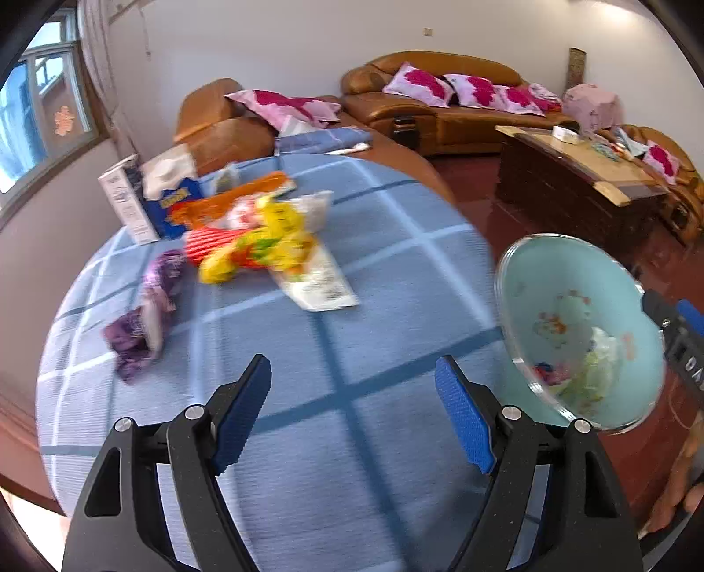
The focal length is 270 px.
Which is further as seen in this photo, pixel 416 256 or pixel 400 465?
pixel 416 256

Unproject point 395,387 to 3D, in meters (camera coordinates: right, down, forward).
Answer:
(0.024, 0.056, 0.147)

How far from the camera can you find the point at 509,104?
5.464 ft

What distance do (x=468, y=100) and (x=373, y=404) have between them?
7.872 feet

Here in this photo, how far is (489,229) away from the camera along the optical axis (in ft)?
3.986

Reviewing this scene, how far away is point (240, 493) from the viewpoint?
0.362 ft

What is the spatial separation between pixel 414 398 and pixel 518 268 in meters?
0.206

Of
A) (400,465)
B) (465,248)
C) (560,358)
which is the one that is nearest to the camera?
(400,465)

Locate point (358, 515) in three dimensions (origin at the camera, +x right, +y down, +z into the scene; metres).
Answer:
(0.003, 0.111, 0.099)

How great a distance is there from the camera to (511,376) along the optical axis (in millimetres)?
155

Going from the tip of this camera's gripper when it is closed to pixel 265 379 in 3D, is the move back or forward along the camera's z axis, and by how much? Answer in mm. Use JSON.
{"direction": "back", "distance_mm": 28}

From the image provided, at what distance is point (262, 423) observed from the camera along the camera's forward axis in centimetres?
14.3

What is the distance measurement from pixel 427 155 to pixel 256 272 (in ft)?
6.046

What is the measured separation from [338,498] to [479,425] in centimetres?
8.7

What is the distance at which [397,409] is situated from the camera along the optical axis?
0.138m

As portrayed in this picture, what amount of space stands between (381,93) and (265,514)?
2.271 m

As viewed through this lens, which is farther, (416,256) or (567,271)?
(567,271)

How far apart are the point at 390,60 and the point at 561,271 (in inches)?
94.22

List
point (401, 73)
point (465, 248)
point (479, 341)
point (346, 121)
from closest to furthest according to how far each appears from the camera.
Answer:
1. point (479, 341)
2. point (465, 248)
3. point (346, 121)
4. point (401, 73)

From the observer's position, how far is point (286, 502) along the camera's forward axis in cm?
10.6

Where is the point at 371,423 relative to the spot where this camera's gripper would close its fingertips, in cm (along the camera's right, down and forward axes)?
(1.1, 3.8, 0.4)

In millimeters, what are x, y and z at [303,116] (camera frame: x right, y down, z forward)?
(-254, -904, 1197)

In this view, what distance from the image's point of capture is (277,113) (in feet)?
3.544

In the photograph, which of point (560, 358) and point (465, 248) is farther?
point (560, 358)

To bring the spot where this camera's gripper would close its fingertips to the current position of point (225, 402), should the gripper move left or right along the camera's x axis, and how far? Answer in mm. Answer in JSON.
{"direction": "left", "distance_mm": 41}

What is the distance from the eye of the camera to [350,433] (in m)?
0.132

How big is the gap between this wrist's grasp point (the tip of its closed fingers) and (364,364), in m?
0.034
